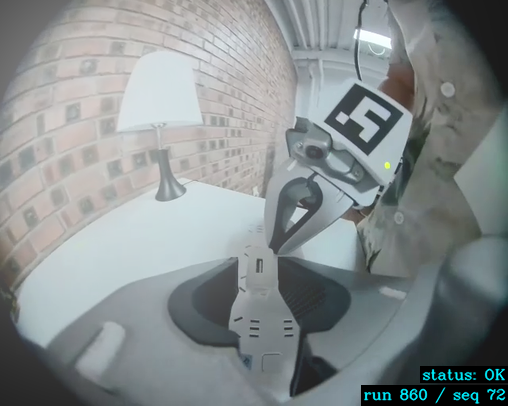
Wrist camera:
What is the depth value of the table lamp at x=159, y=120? About 16.3 cm
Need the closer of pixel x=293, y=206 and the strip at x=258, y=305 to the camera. The strip at x=258, y=305
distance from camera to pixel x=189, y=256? About 15.4 cm
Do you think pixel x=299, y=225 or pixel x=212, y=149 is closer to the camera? Pixel x=299, y=225
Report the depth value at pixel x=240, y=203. About 29.0 cm
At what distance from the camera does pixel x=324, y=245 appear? About 18.4 cm
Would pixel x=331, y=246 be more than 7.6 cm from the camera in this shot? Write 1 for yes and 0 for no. 1
